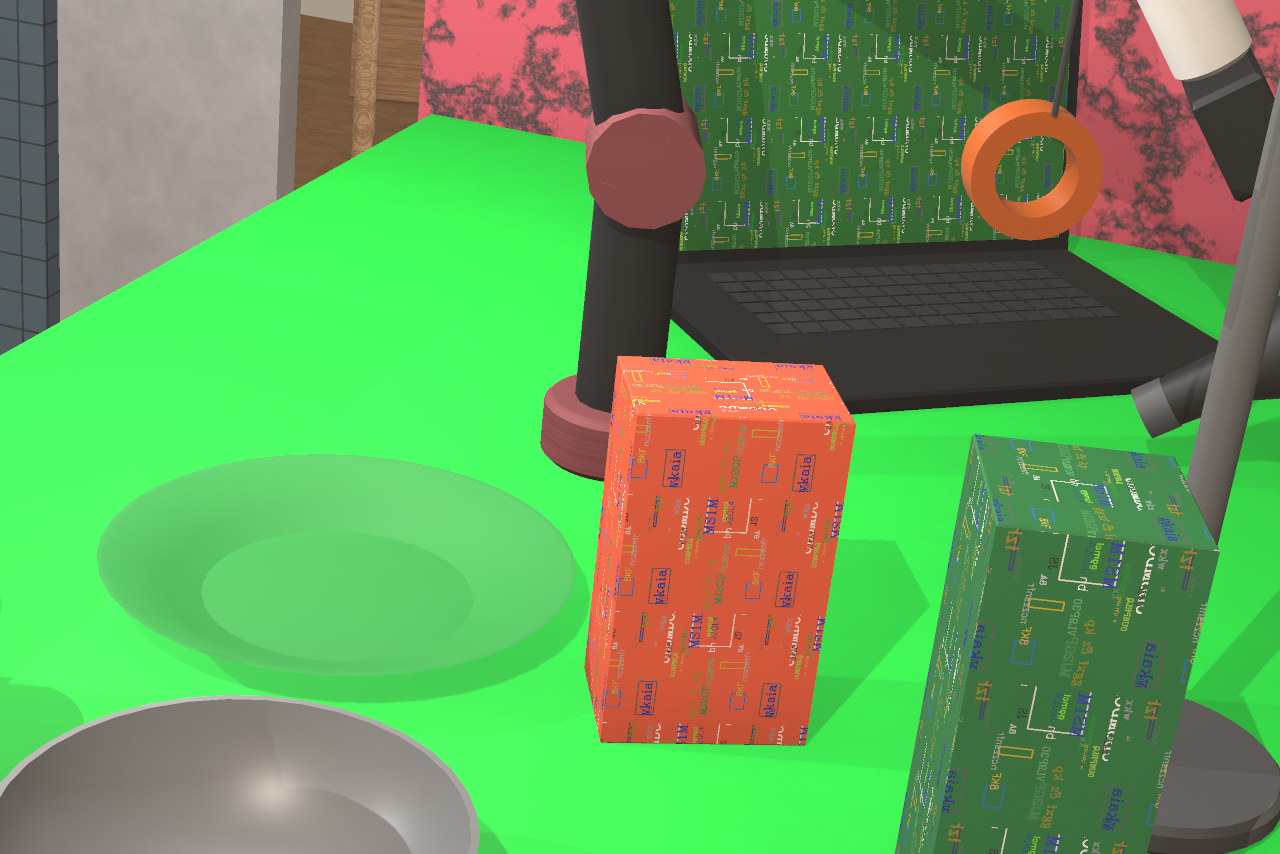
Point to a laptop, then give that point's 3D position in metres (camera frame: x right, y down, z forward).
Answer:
[886, 211], at (0.176, -0.154, 1.471)

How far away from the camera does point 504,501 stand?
40.18 inches

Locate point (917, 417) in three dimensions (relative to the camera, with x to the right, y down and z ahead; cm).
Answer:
(16.7, -0.6, 123.7)

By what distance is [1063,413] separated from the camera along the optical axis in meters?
1.268

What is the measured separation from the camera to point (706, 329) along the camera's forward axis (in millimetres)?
1303

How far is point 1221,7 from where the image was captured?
41.06 inches

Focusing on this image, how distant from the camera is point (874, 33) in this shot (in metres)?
1.439

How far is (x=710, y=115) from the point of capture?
55.20 inches

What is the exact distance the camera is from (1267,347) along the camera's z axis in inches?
43.82

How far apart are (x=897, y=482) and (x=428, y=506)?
0.908ft

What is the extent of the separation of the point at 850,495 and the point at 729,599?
0.289 meters

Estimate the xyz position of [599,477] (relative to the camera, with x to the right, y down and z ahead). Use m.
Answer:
(-0.022, 0.027, 1.103)

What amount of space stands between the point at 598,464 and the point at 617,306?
8.6cm

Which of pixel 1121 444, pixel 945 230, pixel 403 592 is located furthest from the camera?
pixel 945 230

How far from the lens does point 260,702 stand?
78.1 cm

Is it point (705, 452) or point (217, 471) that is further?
point (217, 471)

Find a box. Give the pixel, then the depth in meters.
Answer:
(715, 550), 0.839 meters

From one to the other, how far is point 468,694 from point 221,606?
4.99 inches

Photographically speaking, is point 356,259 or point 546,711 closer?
point 546,711
